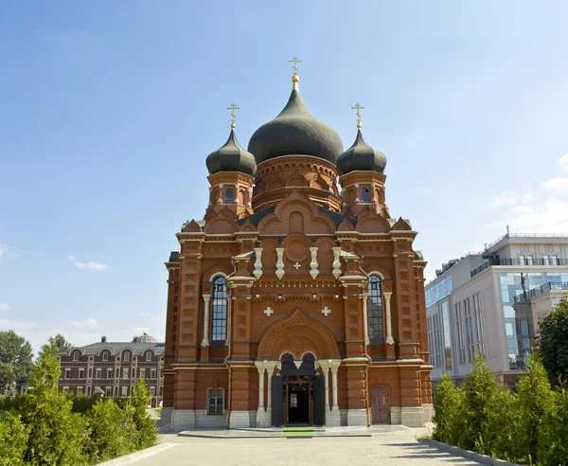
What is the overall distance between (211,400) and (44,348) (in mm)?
15228

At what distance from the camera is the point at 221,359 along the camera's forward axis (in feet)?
88.4

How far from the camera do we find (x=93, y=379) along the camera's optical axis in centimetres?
7100

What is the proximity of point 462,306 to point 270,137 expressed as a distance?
1131 inches

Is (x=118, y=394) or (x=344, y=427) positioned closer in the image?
(x=344, y=427)

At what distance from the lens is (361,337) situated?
2539cm

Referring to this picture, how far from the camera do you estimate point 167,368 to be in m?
30.8

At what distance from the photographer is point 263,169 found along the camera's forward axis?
34.9 m

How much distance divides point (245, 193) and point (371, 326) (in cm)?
1046

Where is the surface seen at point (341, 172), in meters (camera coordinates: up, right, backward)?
(3.52, 3.36, -32.44)

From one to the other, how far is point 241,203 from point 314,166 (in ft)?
18.3

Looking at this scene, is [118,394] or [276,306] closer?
[276,306]

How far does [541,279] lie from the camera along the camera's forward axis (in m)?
45.5

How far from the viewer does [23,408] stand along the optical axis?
37.7ft

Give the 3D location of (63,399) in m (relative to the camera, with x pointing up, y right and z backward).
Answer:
(-3.53, -4.67, -11.75)

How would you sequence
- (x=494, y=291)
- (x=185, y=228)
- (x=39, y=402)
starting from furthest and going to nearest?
(x=494, y=291)
(x=185, y=228)
(x=39, y=402)

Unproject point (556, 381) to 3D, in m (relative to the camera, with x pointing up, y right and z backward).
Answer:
(-6.02, 11.06, -22.50)

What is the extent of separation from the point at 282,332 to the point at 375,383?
515cm

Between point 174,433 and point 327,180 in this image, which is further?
point 327,180

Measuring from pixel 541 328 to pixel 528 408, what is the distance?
37.7 ft

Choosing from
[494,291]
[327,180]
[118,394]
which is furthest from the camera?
[118,394]

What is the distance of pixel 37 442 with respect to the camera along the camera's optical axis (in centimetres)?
1101

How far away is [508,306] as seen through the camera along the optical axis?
44531 millimetres
